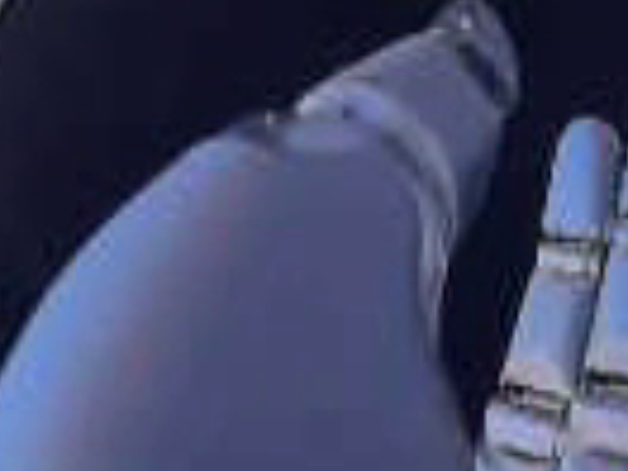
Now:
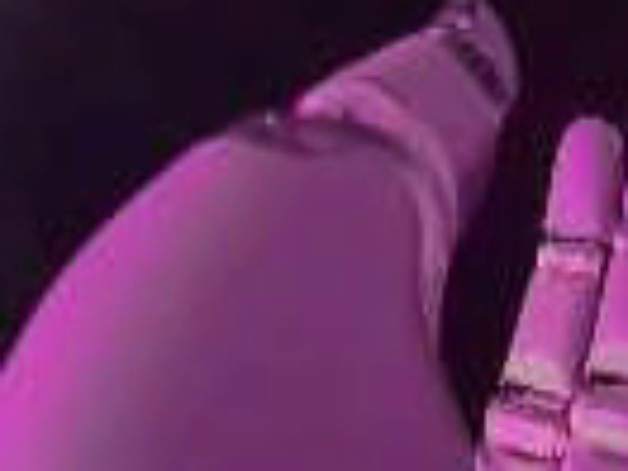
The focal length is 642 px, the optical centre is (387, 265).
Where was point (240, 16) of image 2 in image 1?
[269, 31]
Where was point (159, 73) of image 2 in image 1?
[188, 89]
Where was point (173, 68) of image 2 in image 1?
[203, 84]
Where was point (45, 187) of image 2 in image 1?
[73, 204]
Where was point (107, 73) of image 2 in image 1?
[135, 90]
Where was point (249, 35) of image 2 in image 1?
[279, 50]
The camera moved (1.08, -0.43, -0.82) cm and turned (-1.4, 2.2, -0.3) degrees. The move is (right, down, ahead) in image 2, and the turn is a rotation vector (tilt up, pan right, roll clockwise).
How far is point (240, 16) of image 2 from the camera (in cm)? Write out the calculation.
In image 1: (269, 31)
Lens distortion: too large to triangulate
Estimated depth ≈ 87.6 cm
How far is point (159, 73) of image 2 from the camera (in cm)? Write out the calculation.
In image 1: (188, 89)
Lens distortion: too large to triangulate
Estimated depth ≈ 90.6 cm
